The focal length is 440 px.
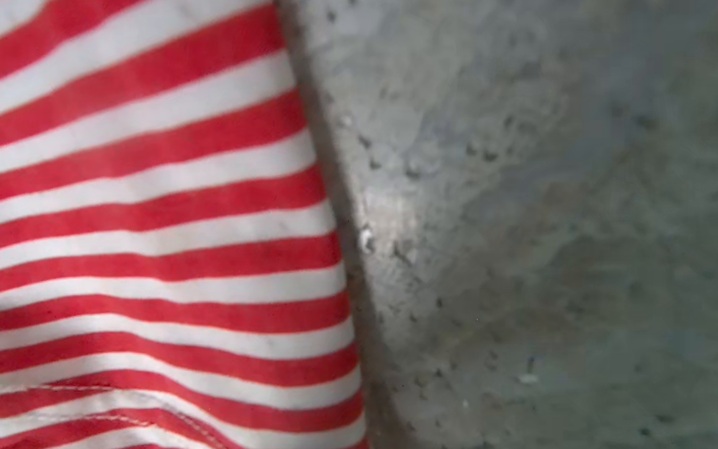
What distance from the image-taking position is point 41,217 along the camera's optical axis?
77 millimetres

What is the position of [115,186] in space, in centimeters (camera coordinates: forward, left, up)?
(6.9, 3.8, 0.5)

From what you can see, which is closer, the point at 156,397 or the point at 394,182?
the point at 394,182

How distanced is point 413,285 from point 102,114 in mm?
51

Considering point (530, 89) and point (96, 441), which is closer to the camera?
point (530, 89)

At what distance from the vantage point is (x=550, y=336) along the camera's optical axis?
65 mm

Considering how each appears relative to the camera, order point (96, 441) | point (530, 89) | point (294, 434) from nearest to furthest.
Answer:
point (530, 89), point (294, 434), point (96, 441)

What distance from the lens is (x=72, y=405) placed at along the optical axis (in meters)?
0.100

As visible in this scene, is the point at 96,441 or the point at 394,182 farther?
the point at 96,441

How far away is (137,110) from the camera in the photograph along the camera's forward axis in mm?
62

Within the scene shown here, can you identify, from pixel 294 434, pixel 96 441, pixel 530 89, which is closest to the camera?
pixel 530 89

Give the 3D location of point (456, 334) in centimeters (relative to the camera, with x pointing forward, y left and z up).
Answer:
(7.1, -1.5, -1.7)

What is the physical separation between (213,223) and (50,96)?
0.094ft

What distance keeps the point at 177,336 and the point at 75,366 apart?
0.121ft

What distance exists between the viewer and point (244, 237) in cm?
6.6

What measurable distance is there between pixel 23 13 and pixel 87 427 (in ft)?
0.278

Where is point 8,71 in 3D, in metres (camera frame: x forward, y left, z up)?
(0.066, 0.052, 0.021)

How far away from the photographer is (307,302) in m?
0.069

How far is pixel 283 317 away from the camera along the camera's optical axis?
0.070m

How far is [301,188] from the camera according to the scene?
0.063 meters

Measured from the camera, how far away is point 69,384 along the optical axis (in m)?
0.098

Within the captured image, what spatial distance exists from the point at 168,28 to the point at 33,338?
0.253 ft

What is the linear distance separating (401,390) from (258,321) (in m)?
0.029
